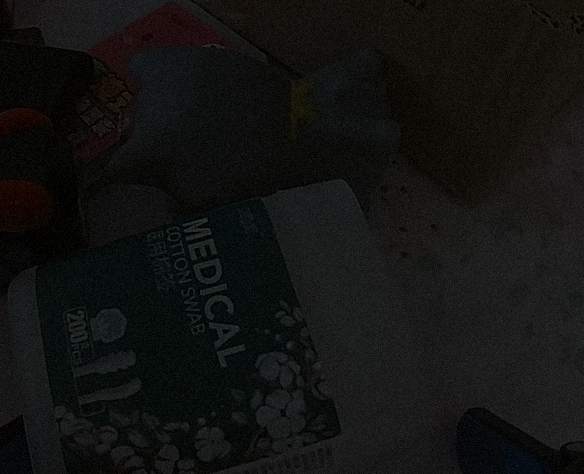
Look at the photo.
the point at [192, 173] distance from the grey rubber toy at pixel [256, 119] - 2.2 centimetres
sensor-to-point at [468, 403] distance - 15.1 centimetres
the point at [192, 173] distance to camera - 14.2 centimetres
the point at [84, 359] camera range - 11.1 centimetres
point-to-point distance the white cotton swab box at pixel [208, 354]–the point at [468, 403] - 7.8 centimetres
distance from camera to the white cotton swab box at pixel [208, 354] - 11.2 centimetres
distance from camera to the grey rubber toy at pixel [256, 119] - 14.8 centimetres
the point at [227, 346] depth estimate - 11.3 centimetres
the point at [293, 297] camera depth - 11.9 centimetres
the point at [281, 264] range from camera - 12.2 centimetres
